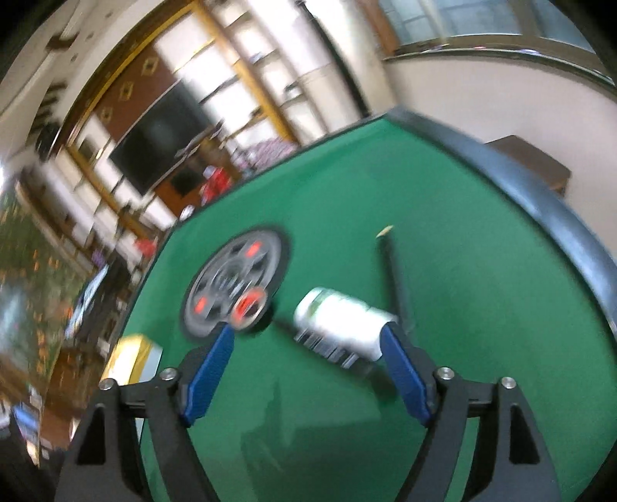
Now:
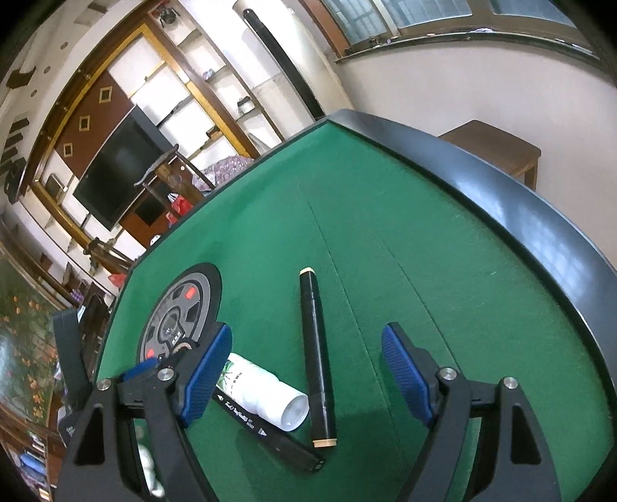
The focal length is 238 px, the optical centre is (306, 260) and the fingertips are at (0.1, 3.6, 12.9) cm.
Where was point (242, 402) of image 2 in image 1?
[328, 336]
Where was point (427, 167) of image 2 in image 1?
[479, 167]
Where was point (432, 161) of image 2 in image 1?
[484, 164]
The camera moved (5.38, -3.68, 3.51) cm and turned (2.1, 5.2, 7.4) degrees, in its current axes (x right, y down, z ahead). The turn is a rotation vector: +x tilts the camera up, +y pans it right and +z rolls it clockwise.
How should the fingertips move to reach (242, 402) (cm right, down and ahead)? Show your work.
Same point in image 1: (328, 336)
Lens distortion: too large to triangulate
Depth by eye ≈ 13.5 cm
Right of the camera ≈ -4.3 cm
Down from the camera ≈ 9.5 cm
From the fingertips = (right, down, depth) − fingertips = (-4.3, 9.5, 13.5) − (0.1, 3.6, 12.9) = (-4.4, 5.9, 0.6) cm
If I closed now, would that point be between the fingertips? no
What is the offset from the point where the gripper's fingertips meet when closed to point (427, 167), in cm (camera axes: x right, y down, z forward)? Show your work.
Same point in image 1: (479, 167)
Lens distortion: too large to triangulate
Depth by eye ≈ 21.5 cm
Right of the camera ≈ 12.8 cm
Down from the camera ≈ -9.8 cm
From the fingertips = (right, down, depth) − fingertips = (12.8, -9.8, 21.5) − (0.1, 3.6, 12.9) = (12.7, -13.4, 8.6) cm
If I closed now, would that point be between the fingertips? no
